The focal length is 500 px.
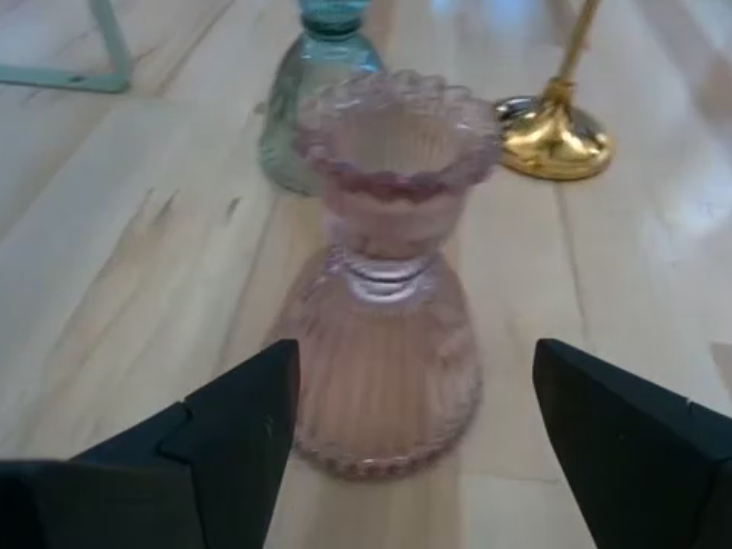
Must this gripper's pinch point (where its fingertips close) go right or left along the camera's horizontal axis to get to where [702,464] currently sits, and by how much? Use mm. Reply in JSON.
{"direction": "right", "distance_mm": 29}

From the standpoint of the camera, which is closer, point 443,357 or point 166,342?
point 443,357

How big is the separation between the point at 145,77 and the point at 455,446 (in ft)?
0.860

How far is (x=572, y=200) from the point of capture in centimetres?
22.3

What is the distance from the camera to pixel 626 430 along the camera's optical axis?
73 millimetres

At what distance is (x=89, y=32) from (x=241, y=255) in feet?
0.753

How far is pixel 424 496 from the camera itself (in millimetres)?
137

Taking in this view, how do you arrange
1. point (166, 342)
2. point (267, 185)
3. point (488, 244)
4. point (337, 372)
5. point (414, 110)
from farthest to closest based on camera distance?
point (267, 185), point (488, 244), point (166, 342), point (337, 372), point (414, 110)

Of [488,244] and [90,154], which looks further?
[90,154]

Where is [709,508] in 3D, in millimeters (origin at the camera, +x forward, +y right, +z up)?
(58, 41, -28)

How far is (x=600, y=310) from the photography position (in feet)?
0.598

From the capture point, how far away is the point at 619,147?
0.254 meters

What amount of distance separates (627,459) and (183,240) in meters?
0.174

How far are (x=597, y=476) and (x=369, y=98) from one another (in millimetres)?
81

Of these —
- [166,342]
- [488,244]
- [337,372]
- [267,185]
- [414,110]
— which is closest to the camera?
[414,110]

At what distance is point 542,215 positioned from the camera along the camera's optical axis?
0.710ft

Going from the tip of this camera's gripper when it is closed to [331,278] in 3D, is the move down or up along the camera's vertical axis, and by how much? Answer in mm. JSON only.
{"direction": "up", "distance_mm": 19}

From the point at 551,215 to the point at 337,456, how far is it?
14.2 cm

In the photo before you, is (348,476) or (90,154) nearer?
(348,476)

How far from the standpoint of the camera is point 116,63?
0.264 metres

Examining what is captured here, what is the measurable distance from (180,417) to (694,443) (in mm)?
68

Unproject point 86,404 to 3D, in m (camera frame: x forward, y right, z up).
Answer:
(0.151, -0.086, -0.040)

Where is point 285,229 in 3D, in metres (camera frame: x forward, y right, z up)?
(0.205, -0.033, 0.019)

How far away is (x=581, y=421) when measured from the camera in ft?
0.280

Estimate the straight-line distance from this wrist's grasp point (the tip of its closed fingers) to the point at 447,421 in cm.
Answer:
3.9

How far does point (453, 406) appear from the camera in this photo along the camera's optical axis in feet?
0.461

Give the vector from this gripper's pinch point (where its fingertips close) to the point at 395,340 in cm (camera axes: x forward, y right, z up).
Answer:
(1.5, -0.5, 0.4)
